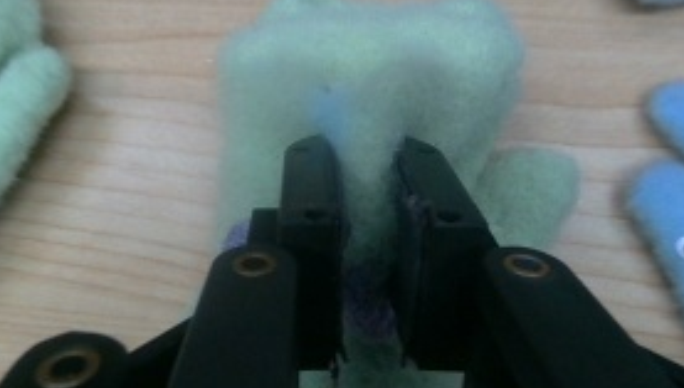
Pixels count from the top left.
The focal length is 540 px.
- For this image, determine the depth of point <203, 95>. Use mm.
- around 150 millimeters
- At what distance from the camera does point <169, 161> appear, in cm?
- around 14.2 centimeters
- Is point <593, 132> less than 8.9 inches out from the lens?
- yes
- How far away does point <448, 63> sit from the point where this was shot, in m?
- around 0.091 meters
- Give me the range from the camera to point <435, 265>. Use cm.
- around 7.0 centimeters
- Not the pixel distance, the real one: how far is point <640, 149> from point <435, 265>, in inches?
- around 3.8 inches
